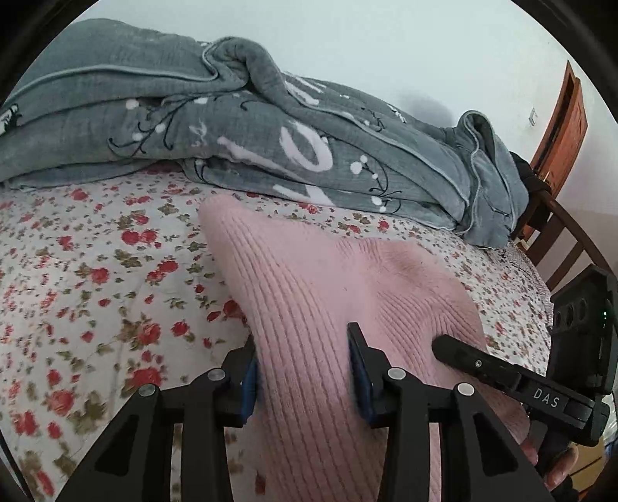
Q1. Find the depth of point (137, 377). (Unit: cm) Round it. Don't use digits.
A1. Eleven centimetres

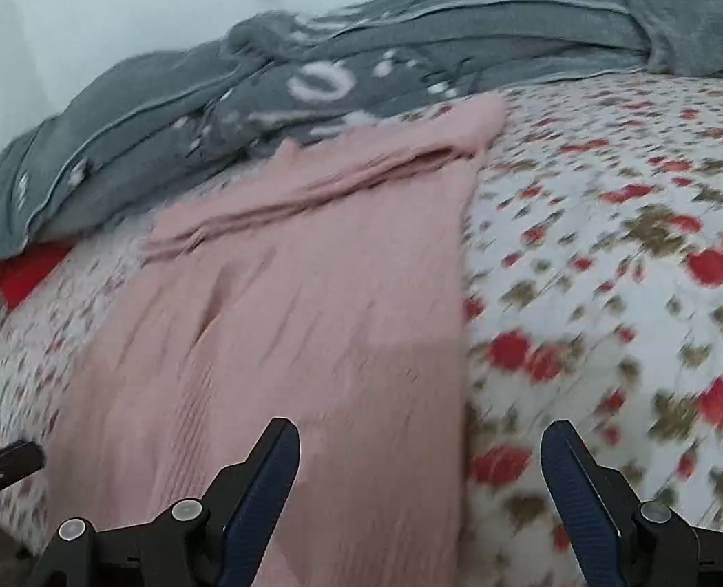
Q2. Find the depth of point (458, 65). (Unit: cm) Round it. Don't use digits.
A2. Fifty centimetres

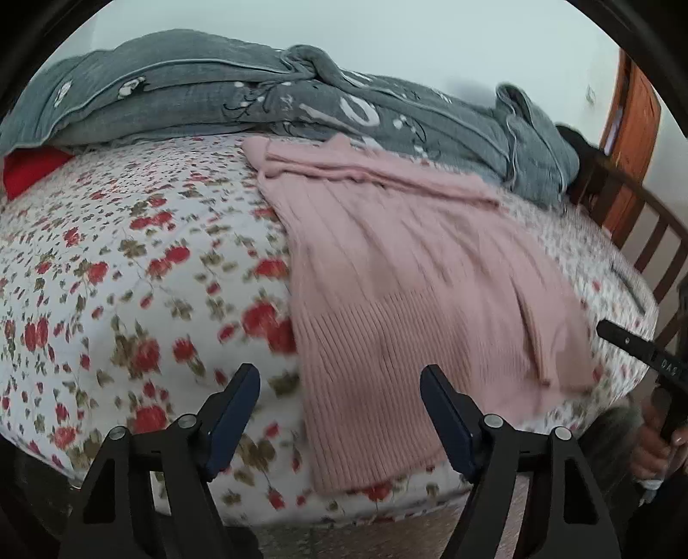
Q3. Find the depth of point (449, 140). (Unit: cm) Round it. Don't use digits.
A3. Fifty-two centimetres

